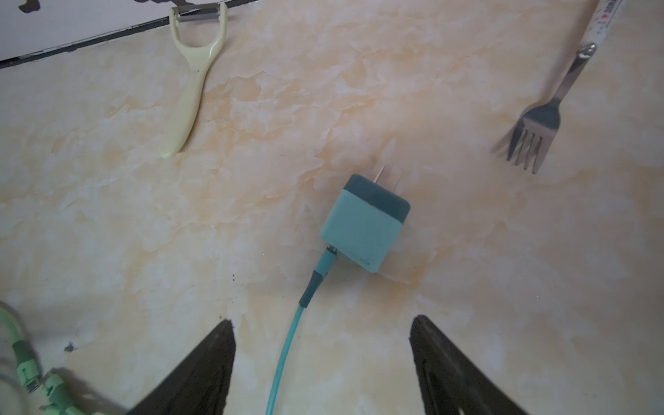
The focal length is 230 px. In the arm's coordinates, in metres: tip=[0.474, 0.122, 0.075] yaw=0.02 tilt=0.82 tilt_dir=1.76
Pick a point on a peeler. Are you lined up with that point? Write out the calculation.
Peeler: at (199, 56)
Where the gripper would land if lowered vertically: (337, 312)
Offset right in the picture ≈ -0.123 m
Offset up in the picture ≈ 0.207 m
Picture right, in the arm's axes = (cos(yaw), sin(yaw)) = (cos(0.02), sin(0.02)) = (1.000, 0.020)
Picture up, in the arm's axes = (-sin(yaw), cos(yaw)) = (-0.020, 1.000)
Move = offset right × picture right + offset up × picture up = -0.123 × (1.000, 0.020) + 0.207 × (-0.020, 1.000) = (-0.127, 0.205) m
Target = tip + move = (0.474, 0.122) + (-0.127, 0.205) = (0.347, 0.327) m
Distance to move = √((-0.127)² + 0.205²) = 0.241 m
Lined up (within 0.02 m)? 0.241 ≥ 0.02, so no
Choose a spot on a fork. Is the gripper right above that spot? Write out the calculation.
Fork: at (538, 124)
Where the gripper would land if lowered vertically: (337, 312)
Offset right in the picture ≈ 0.142 m
Offset up in the picture ≈ 0.110 m
Picture right, in the arm's axes = (cos(yaw), sin(yaw)) = (cos(0.02), sin(0.02)) = (1.000, 0.020)
Picture up, in the arm's axes = (-sin(yaw), cos(yaw)) = (-0.020, 1.000)
Move = offset right × picture right + offset up × picture up = 0.142 × (1.000, 0.020) + 0.110 × (-0.020, 1.000) = (0.140, 0.113) m
Target = tip + move = (0.474, 0.122) + (0.140, 0.113) = (0.614, 0.235) m
Distance to move = √(0.140² + 0.113²) = 0.180 m
Lined up (within 0.02 m)? 0.180 ≥ 0.02, so no
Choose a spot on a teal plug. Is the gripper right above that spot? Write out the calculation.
Teal plug: at (363, 225)
Where the gripper would land if lowered vertically: (337, 312)
Offset right in the picture ≈ 0.020 m
Offset up in the picture ≈ 0.047 m
Picture right, in the arm's axes = (cos(yaw), sin(yaw)) = (cos(0.02), sin(0.02)) = (1.000, 0.020)
Picture up, in the arm's axes = (-sin(yaw), cos(yaw)) = (-0.020, 1.000)
Move = offset right × picture right + offset up × picture up = 0.020 × (1.000, 0.020) + 0.047 × (-0.020, 1.000) = (0.019, 0.047) m
Target = tip + move = (0.474, 0.122) + (0.019, 0.047) = (0.493, 0.169) m
Distance to move = √(0.019² + 0.047²) = 0.051 m
Lined up (within 0.02 m)? 0.051 ≥ 0.02, so no
